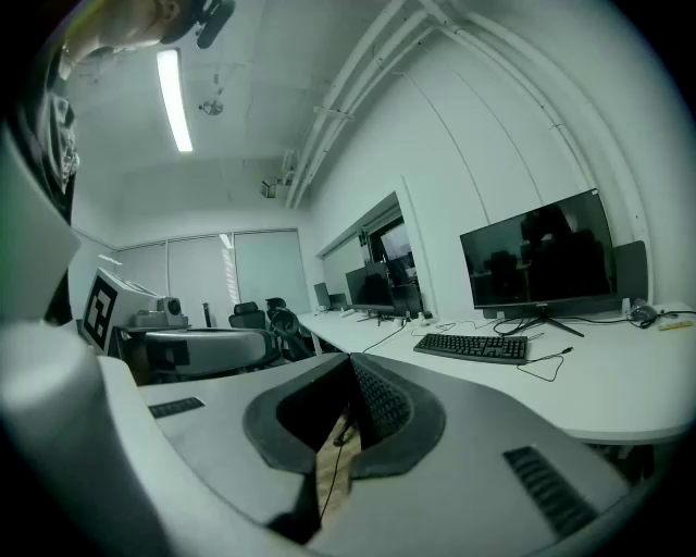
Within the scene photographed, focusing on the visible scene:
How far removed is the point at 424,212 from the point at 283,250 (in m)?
2.546

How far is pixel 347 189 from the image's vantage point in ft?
6.262

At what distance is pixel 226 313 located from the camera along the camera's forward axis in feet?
7.551

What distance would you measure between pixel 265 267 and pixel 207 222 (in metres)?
1.353

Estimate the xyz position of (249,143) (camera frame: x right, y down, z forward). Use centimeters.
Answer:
(-170.2, -220.9, 211.4)

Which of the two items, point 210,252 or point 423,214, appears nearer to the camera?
point 423,214

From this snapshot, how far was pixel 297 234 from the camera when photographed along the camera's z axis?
3.085m

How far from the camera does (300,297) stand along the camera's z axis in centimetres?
296.1

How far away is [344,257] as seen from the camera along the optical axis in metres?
2.508

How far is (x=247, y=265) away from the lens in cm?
258.0

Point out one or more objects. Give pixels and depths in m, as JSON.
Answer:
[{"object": "keyboard", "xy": [473, 347], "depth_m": 0.493}]

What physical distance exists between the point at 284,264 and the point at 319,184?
5.149 feet

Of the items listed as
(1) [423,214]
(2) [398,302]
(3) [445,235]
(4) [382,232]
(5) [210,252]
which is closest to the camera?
(3) [445,235]

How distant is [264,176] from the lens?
2850mm

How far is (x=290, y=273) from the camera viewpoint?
9.632 ft

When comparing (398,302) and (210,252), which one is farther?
(210,252)

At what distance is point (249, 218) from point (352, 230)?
6.611ft

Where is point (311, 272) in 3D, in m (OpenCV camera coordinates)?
(-0.729, -0.005, 3.108)
